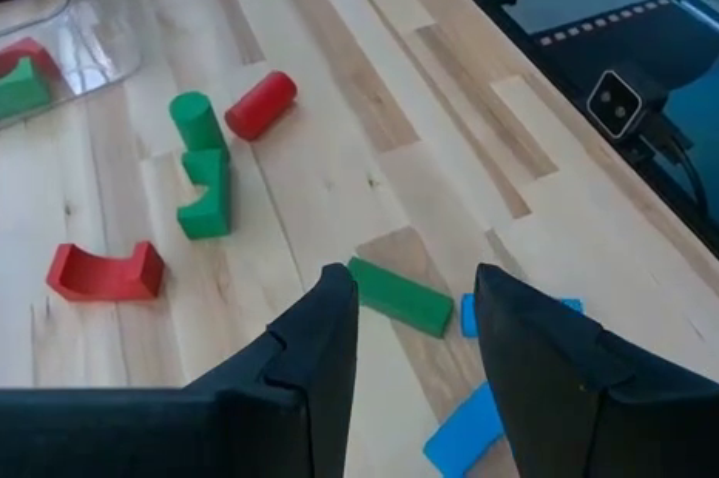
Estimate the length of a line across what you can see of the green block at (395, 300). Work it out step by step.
Real size: about 2.6 cm
Edges: (389, 315), (405, 278)
Apparent size = sqrt((405 - 389)^2 + (315 - 278)^2) = 40 px
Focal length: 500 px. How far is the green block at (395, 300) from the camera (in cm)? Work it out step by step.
Depth = focal length * real size / apparent size = 500 * 2.6 / 40 = 32.5 cm
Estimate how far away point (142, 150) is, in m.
0.413
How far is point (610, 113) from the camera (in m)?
0.396
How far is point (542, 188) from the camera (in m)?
0.386
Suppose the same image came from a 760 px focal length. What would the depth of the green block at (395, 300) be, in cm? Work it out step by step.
Depth = focal length * real size / apparent size = 760 * 2.6 / 40 = 49.4 cm
